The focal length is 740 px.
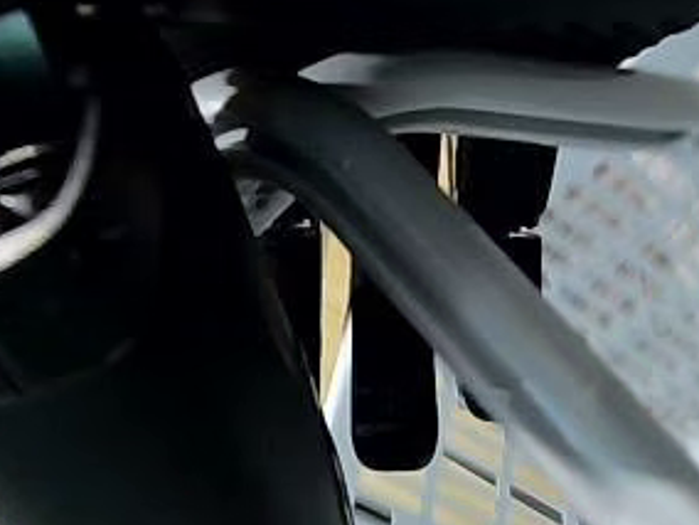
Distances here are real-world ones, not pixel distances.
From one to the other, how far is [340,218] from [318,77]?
14 mm

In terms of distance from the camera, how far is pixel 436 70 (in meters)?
0.076

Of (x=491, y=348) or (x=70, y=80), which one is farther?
(x=491, y=348)

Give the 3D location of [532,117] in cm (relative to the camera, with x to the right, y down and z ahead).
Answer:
(2.0, -1.6, 8.3)

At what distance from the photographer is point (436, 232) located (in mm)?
71

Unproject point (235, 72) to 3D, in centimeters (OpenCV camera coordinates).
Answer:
(-1.1, -1.7, 6.9)

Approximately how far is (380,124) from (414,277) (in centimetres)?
1.5

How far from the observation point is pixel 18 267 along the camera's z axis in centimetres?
4.6

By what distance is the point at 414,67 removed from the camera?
0.075 m

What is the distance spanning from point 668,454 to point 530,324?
2.1 centimetres

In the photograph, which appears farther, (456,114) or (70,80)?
(456,114)

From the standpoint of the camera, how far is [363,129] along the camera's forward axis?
7.1 centimetres

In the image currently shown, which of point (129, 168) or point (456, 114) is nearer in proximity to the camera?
point (129, 168)

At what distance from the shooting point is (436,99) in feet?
0.255

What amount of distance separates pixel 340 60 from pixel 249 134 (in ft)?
0.036

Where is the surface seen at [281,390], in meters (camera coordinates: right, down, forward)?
(-0.006, 0.011, 0.064)

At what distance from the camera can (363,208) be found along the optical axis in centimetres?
7.0

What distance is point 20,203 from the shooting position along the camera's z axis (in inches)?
1.88

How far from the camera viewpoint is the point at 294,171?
0.233 ft
